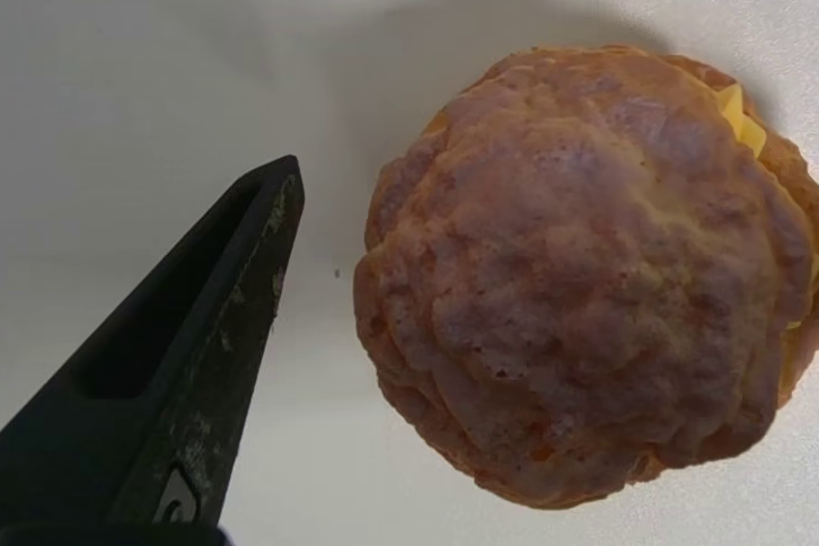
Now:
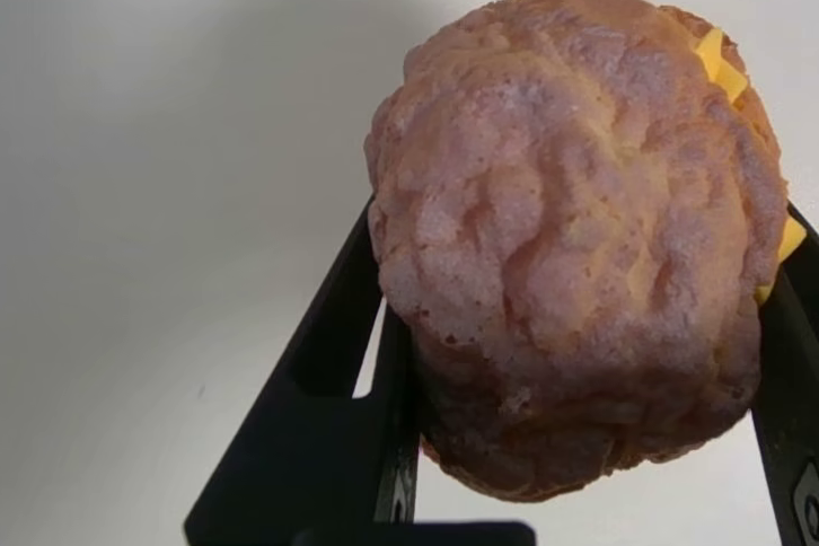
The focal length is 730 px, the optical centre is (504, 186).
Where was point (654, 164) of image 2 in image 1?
moved
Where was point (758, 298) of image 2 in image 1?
on the gripper
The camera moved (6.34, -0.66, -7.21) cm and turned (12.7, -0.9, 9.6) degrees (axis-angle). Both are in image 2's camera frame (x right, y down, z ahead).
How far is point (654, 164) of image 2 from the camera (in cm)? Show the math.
Same point in image 1: it moved, so can't triangulate
Depth by eye ≈ 8.4 cm
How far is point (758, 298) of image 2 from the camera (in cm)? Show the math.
Same point in image 1: it moves with the camera, so can't triangulate
Depth by eye ≈ 8.8 cm
